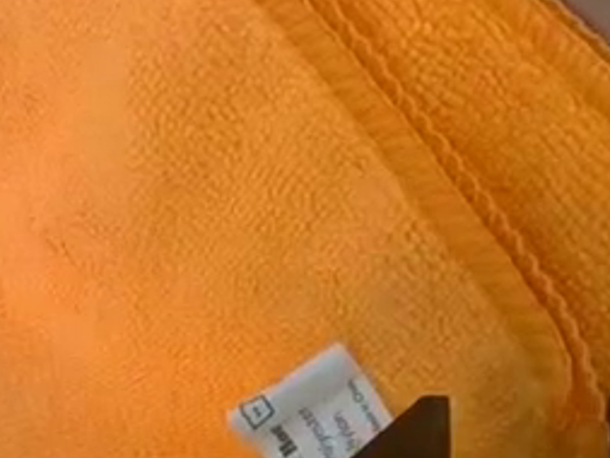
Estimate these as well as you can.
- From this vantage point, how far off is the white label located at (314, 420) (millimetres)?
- Close to 131 millimetres.
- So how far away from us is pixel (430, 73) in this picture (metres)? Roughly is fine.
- It's 0.12 metres away.
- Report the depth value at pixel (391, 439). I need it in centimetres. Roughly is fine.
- The camera is 9 centimetres from pixel (391, 439).
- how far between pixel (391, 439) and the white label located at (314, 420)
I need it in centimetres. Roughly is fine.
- It comes to 5 centimetres.
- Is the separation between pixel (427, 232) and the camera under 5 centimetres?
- no
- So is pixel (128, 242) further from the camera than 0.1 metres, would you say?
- yes
